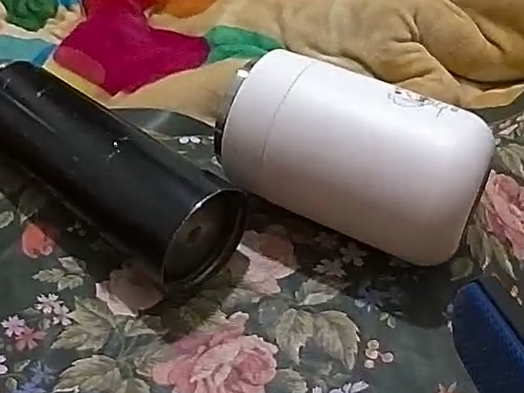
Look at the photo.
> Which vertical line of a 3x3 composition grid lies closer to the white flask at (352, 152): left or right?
right
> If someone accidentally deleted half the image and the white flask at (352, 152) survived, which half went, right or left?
left
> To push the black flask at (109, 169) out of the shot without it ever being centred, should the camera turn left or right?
right
